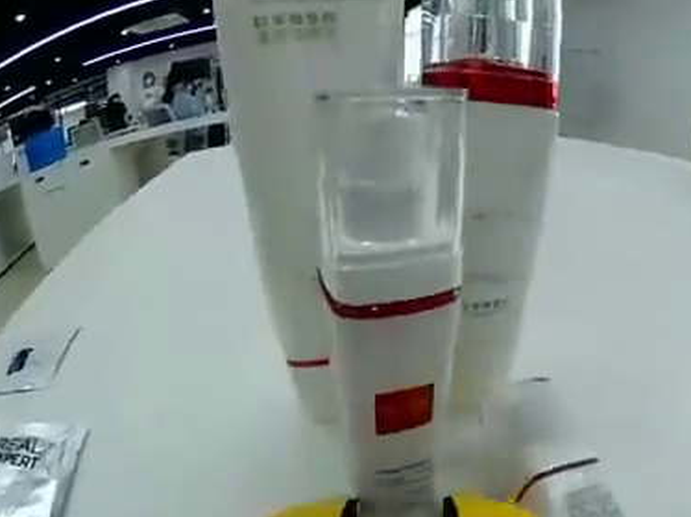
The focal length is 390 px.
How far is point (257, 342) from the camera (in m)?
0.196
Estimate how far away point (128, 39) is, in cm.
320.3
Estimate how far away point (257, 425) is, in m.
0.150
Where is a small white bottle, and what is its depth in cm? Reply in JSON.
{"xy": [388, 146], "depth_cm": 6.1}
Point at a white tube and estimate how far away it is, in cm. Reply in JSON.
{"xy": [298, 37], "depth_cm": 7.9}
